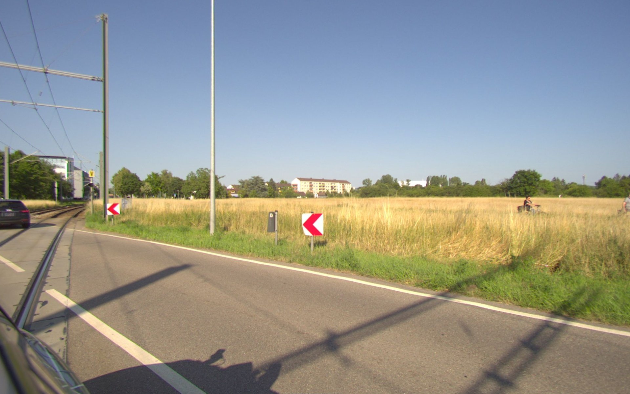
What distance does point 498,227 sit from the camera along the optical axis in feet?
25.6

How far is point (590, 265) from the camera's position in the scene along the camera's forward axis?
547 cm

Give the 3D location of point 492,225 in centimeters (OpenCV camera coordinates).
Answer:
(416, 65, 777)

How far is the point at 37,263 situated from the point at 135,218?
942 centimetres

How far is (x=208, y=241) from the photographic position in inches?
352

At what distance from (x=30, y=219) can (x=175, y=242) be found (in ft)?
34.1

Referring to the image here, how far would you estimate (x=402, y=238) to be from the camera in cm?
747

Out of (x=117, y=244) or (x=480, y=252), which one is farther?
(x=117, y=244)

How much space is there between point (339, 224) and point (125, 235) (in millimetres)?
7908

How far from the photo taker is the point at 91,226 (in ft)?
50.1

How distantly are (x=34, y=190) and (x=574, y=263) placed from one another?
8499 centimetres

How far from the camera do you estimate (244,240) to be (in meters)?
8.84

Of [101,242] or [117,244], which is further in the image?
[101,242]

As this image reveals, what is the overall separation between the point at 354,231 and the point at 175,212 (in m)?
9.46

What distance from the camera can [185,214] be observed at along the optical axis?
43.9ft

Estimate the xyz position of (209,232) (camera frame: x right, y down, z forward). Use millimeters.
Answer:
(-3459, 1143, 10702)

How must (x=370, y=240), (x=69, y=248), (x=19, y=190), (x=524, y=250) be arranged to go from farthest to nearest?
(x=19, y=190) → (x=69, y=248) → (x=370, y=240) → (x=524, y=250)

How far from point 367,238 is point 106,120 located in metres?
15.9

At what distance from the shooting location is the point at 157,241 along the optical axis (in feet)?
32.6

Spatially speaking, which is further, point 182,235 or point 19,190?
point 19,190

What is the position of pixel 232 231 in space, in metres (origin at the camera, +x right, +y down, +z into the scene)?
(-2.61, 1.07, 10.34)

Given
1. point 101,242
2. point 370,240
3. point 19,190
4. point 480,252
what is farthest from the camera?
point 19,190

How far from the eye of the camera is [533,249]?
6.10 metres
